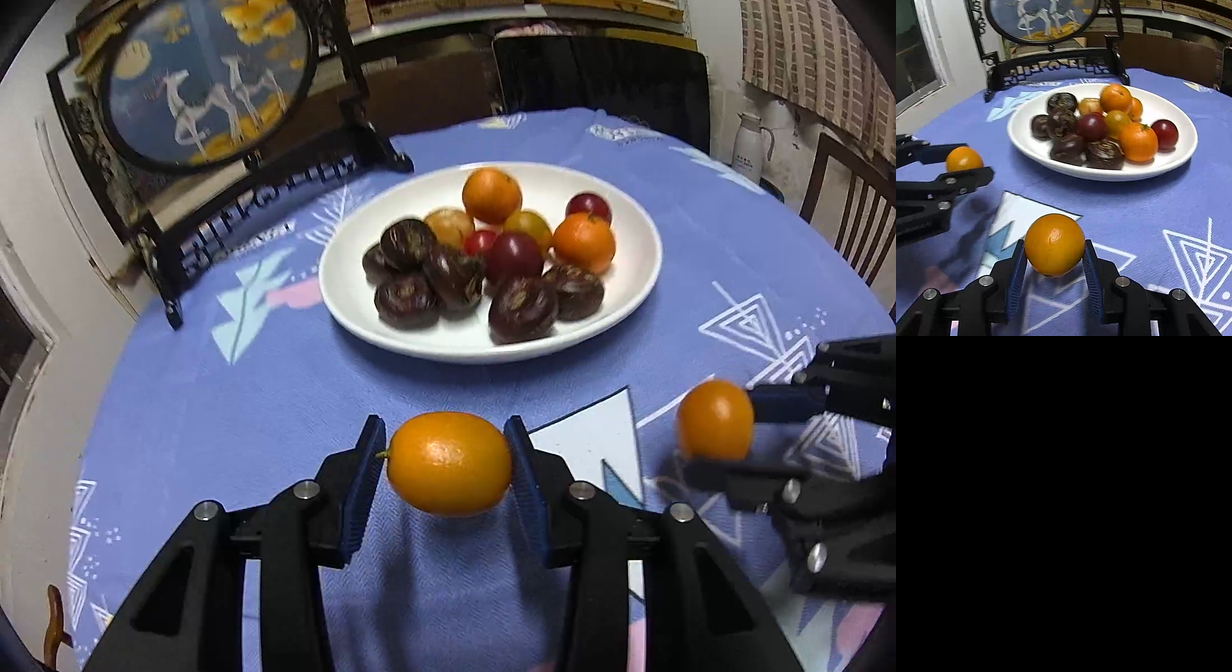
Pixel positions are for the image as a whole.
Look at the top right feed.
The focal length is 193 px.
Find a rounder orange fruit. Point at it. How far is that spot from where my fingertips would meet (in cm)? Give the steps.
Where the fingertips would meet: at (1056, 249), depth ≈ 12.9 cm
Rounder orange fruit: at (1054, 244), depth ≈ 10.2 cm
Ahead = object depth − fingertip depth = 10.2 − 12.9 = -2.7 cm
Right of the fingertips ≈ -0.1 cm
Down from the fingertips ≈ -1.0 cm
Total distance = √(ahead² + right² + down²) = √((-2.7)² + (-0.1)² + (-1.0)²) = 2.9 cm
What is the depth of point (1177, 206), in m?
0.159
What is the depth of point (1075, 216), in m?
0.173
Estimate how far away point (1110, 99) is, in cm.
21.5
